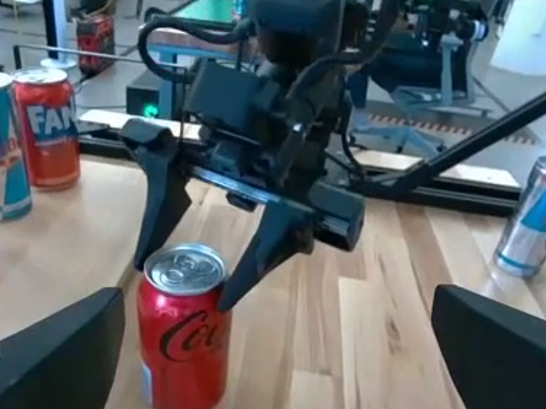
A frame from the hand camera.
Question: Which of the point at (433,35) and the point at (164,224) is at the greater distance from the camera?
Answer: The point at (433,35)

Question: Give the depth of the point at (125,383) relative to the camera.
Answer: Around 36.1 centimeters

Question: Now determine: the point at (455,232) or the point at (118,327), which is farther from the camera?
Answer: The point at (455,232)

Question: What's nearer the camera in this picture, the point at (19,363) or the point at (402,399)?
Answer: The point at (19,363)

